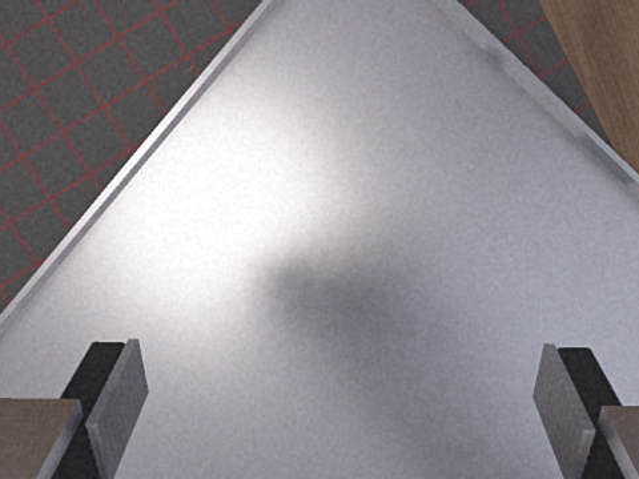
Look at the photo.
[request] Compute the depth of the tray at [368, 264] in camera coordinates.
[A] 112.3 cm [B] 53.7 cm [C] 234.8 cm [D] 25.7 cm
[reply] D
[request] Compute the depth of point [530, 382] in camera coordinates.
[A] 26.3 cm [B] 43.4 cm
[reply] A
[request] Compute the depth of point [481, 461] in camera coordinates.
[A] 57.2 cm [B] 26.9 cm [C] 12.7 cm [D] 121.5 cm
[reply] B
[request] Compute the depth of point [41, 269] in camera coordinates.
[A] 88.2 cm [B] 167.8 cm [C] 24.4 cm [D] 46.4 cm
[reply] C
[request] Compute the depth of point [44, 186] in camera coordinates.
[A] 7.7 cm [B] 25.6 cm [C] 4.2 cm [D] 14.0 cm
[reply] B
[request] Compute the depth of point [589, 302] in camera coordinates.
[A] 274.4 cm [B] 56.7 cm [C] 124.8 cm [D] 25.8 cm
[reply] D
